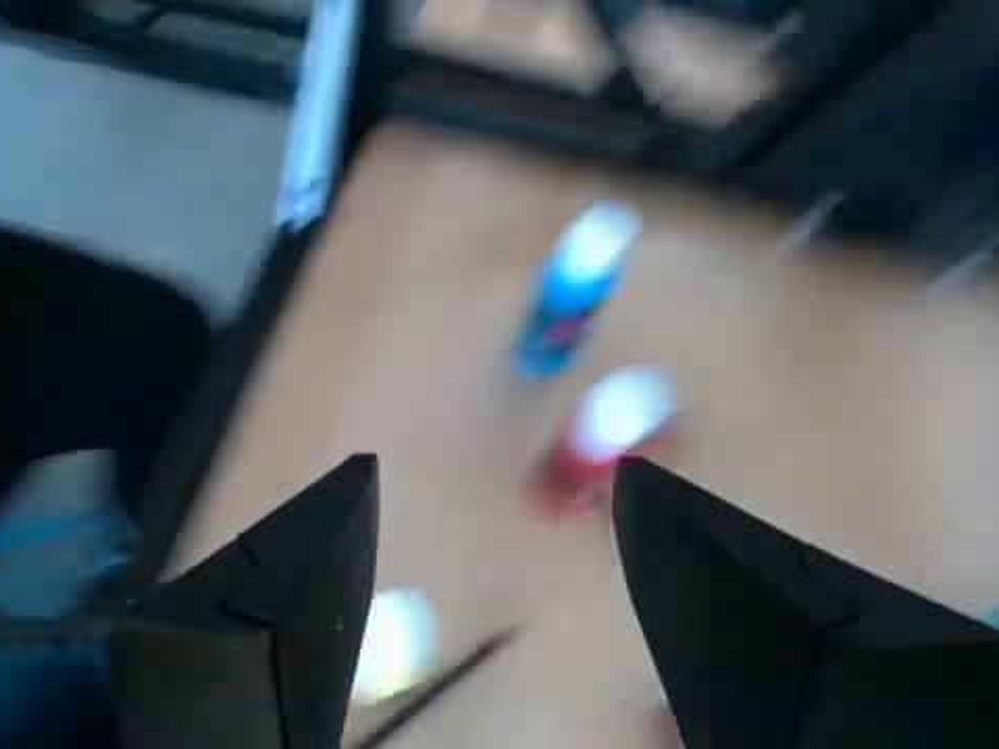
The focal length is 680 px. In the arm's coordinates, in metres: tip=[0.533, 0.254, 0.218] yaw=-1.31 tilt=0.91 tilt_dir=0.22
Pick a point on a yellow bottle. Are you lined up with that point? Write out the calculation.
Yellow bottle: pixel (383, 637)
Spot straight below the gripper: (433, 675)
Gap right in the picture ~ -0.021 m
Gap up in the picture ~ -0.002 m
Picture right, in the arm's axes = (cos(yaw), sin(yaw)) = (cos(-1.31), sin(-1.31)) = (0.258, -0.966)
Picture up, in the arm's axes = (-sin(yaw), cos(yaw)) = (0.966, 0.258)
Move = gap right * picture right + gap up * picture up = -0.021 * (0.258, -0.966) + (-0.002) * (0.966, 0.258) = (-0.007, 0.020) m
Goal = tip + move = (0.533, 0.254) + (-0.007, 0.020) = (0.526, 0.274) m
Distance to move = sqrt((-0.007)**2 + 0.020**2) = 0.021 m
Lined up (within 0.02 m)? 0.021 >= 0.02, so no
